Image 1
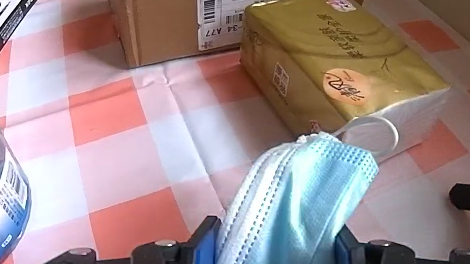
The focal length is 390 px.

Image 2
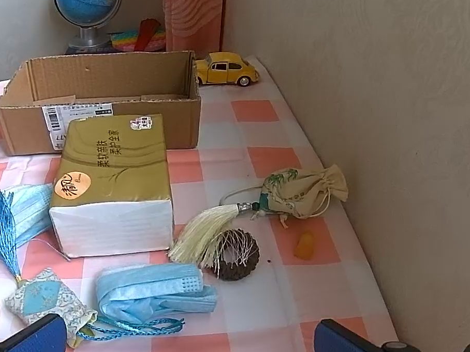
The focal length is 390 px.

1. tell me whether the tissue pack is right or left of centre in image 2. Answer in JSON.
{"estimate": "left"}
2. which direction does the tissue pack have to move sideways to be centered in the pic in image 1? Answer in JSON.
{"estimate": "left"}
